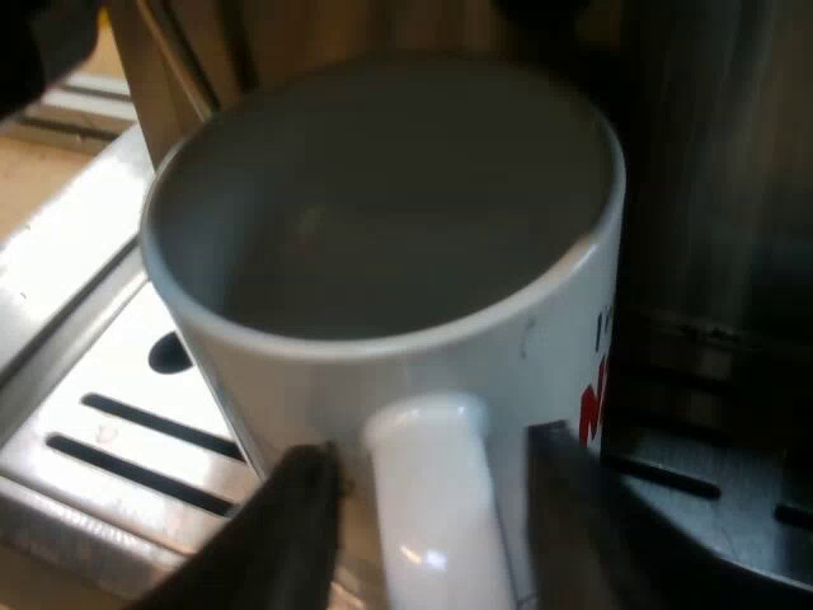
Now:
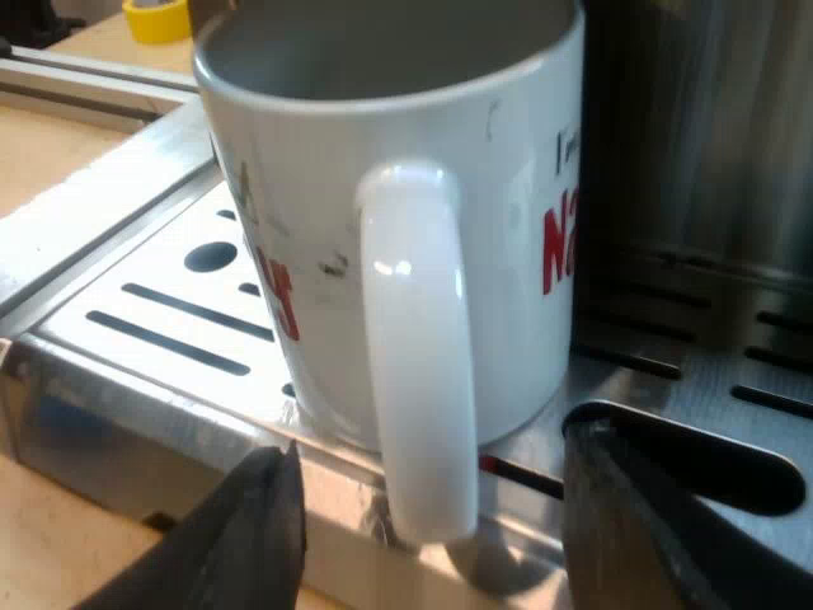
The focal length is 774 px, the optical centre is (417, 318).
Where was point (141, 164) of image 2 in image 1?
[86, 220]
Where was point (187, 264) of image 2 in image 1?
[151, 363]
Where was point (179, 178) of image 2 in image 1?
[128, 239]
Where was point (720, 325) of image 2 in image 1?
[757, 421]
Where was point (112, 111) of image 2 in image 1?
[45, 125]
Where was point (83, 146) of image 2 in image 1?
[16, 168]
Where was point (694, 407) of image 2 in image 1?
[741, 536]
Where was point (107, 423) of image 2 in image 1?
[85, 586]
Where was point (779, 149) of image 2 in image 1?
out of view
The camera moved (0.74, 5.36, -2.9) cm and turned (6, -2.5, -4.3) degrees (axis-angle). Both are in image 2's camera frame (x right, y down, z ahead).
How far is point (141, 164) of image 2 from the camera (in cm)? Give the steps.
Same point in image 1: (86, 220)
Lens distortion: small
With the camera's turn undone = (86, 220) rotated by (-6, 2.5, 4.3) degrees = (133, 280)
Disparity in y = 280 - 164 = 116 px
Pixels from centre = 280 - 318 = -38 px
Depth = (focal length * move down - pixels from centre * move ahead) / disparity = (774 * 5.36 - (-38) * (-2.9)) / 116 = (4148.64 - 110.2) / 116 = 4038.44 / 116 = 34.8 cm
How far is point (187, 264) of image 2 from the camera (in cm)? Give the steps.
Same point in image 1: (151, 363)
Lens distortion: small
With the camera's turn undone = (151, 363) rotated by (-6, 2.5, 4.3) degrees = (180, 425)
Disparity in y = 425 - 264 = 161 px
Pixels from centre = 425 - 318 = 107 px
Depth = (focal length * move down - pixels from centre * move ahead) / disparity = (774 * 5.36 - 107 * (-2.9)) / 161 = (4148.64 - (-310.3)) / 161 = 4458.94 / 161 = 27.7 cm
